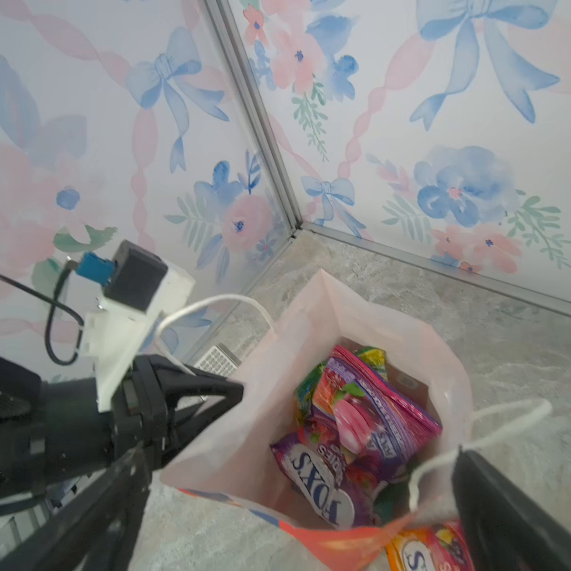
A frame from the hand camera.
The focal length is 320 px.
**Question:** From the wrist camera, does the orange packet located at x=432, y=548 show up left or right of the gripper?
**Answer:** right

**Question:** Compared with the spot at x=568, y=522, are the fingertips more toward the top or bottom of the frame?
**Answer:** top

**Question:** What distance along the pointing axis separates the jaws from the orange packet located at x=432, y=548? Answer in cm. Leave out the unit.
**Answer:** 12.6

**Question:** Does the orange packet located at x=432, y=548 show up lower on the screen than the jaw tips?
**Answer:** yes

